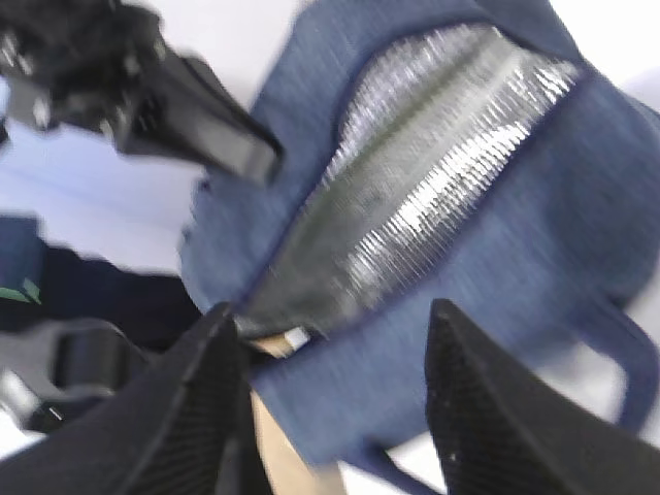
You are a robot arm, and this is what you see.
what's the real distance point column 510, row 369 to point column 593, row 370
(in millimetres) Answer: About 254 millimetres.
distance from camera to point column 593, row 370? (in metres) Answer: About 0.301 metres.
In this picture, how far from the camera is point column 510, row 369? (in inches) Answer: About 3.4 inches.
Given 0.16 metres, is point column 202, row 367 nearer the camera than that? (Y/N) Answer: Y.
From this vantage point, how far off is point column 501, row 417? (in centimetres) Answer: About 7.3 centimetres.
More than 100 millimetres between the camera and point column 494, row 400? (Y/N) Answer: N.
